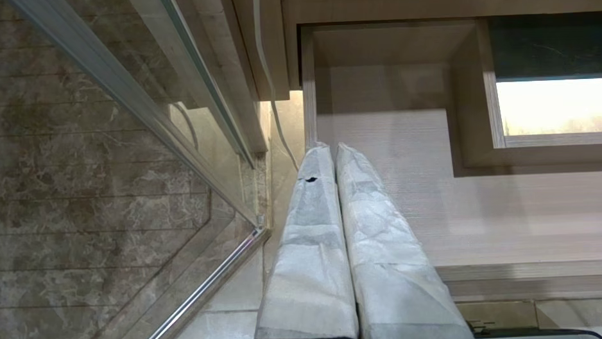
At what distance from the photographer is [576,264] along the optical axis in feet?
1.741

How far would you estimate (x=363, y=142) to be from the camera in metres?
0.691

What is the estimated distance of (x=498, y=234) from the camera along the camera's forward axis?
0.659m

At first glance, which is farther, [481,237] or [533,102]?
[533,102]

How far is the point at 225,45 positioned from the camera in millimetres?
504

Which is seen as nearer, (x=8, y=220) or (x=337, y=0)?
(x=337, y=0)

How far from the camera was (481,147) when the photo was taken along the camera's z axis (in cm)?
61.3

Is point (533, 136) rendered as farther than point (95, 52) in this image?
Yes

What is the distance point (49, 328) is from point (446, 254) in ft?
2.560

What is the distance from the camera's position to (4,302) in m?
0.826

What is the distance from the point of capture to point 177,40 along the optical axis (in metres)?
0.375

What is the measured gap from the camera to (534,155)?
62.9cm

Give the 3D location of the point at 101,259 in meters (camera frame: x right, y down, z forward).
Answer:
(-0.419, 0.190, 0.848)

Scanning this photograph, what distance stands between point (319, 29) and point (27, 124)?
739mm

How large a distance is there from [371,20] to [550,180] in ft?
1.299

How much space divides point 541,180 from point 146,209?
76.3cm

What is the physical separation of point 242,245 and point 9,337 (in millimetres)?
504

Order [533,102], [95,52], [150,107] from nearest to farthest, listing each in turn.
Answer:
[95,52], [150,107], [533,102]

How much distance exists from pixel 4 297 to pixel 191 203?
42.5 cm

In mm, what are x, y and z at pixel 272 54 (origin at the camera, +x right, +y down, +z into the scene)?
(-43, -170, 613)

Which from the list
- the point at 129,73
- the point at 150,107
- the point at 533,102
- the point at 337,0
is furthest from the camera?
the point at 533,102

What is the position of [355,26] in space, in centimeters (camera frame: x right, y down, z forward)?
(8.0, -21.3, 61.7)

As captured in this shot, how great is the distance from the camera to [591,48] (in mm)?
769
